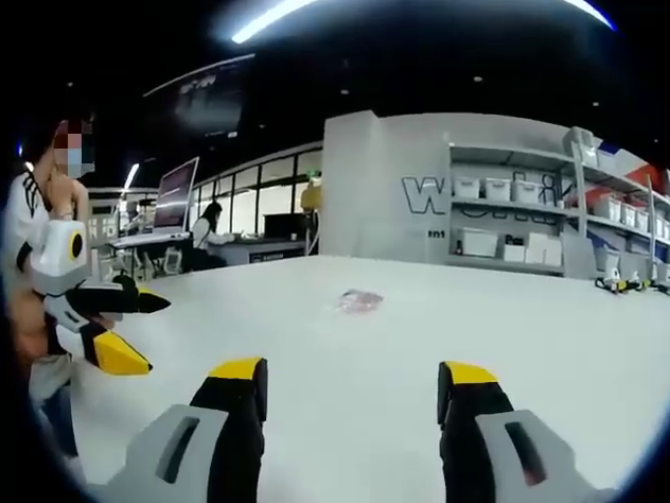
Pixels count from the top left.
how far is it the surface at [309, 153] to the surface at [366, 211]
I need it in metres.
1.94 metres

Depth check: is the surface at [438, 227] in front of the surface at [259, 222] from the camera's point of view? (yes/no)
yes

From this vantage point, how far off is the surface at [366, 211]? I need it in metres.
2.84 metres

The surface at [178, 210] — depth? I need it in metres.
0.60 metres

